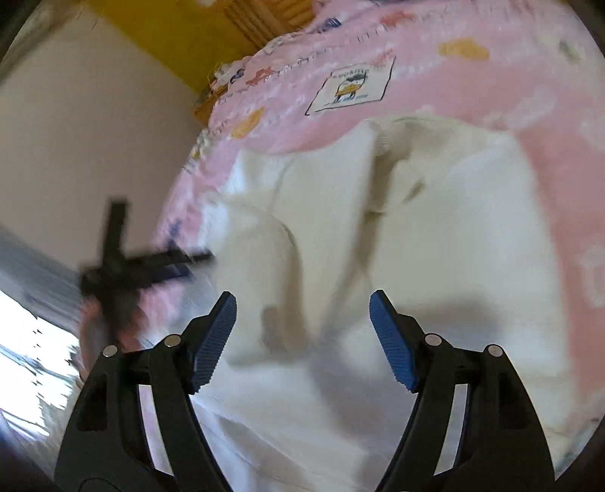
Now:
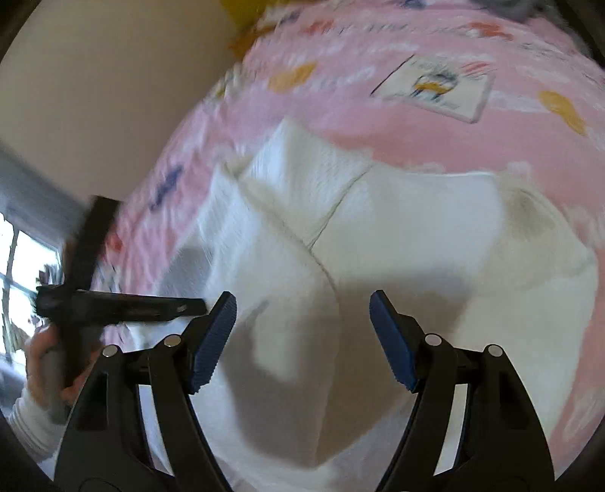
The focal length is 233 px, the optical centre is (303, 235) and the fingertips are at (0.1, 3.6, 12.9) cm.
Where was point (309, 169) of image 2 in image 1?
[260, 172]
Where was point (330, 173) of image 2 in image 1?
[273, 169]
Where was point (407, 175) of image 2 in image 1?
[320, 150]
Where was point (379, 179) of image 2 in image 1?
[301, 160]
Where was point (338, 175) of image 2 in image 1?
[277, 168]
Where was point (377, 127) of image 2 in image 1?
[311, 135]
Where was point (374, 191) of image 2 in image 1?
[298, 169]
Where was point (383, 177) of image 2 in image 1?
[304, 158]
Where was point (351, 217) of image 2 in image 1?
[288, 190]
